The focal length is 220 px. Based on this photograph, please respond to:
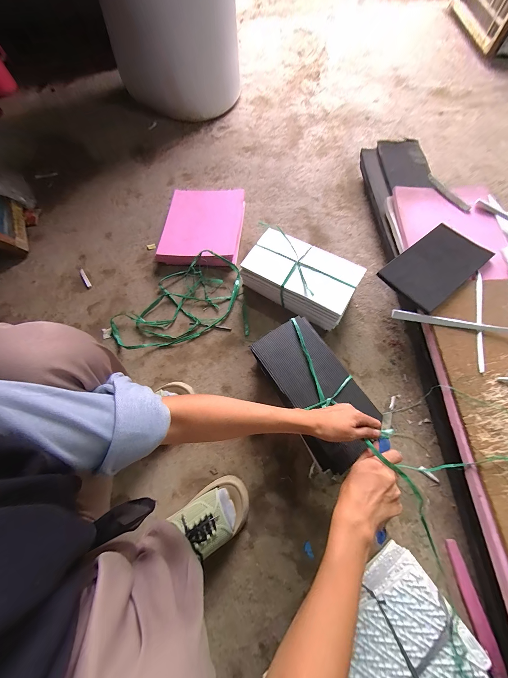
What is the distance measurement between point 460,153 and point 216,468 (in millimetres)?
1400

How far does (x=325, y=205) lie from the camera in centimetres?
80.7

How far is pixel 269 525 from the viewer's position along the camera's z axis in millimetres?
478

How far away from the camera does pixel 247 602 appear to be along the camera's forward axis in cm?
43.5

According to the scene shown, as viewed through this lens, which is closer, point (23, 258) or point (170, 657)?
point (170, 657)

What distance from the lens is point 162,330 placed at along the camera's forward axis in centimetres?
65.4

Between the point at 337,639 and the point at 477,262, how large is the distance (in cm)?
78.5

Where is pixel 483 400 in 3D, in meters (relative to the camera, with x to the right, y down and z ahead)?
(0.472, 0.126, 0.462)

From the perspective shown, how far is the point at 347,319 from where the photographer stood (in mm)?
642

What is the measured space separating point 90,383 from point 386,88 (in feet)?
5.629

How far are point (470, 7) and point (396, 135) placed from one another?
1.113 metres

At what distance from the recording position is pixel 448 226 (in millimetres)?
625

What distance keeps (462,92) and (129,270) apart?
166.5 centimetres

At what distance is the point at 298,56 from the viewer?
1.298 m

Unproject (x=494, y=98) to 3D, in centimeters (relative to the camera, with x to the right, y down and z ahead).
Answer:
(107.0, -107.0, 100.1)

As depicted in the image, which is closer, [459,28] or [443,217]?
[443,217]

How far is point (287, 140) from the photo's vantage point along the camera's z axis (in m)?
0.983

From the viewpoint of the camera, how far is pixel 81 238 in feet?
2.635

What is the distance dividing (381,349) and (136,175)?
3.704 ft

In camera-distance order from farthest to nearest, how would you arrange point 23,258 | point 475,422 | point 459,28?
1. point 459,28
2. point 23,258
3. point 475,422

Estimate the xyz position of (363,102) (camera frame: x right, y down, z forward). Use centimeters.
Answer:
(51.6, -111.6, 106.0)

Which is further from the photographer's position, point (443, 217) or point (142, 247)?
point (142, 247)

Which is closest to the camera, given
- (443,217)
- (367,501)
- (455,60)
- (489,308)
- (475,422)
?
(367,501)
